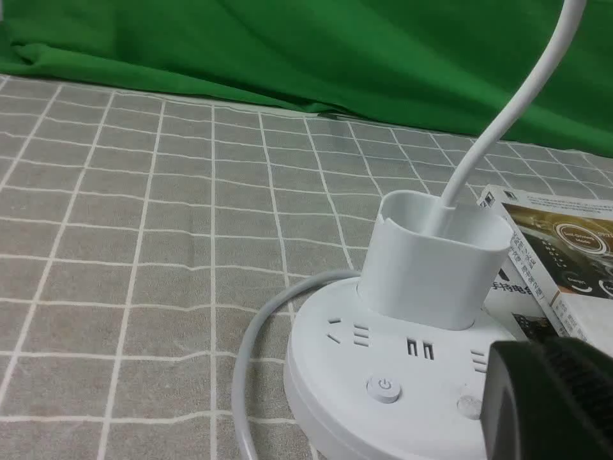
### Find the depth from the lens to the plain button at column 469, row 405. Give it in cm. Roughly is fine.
That's 27 centimeters.

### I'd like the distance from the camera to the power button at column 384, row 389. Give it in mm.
The depth is 269 millimeters.

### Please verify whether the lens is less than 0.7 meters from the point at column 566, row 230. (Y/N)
Y

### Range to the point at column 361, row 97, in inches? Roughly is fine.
Looks like 26 inches.

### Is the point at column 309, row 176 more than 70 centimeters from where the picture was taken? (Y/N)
N

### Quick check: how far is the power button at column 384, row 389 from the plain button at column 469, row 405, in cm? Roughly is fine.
It's about 4 centimeters.

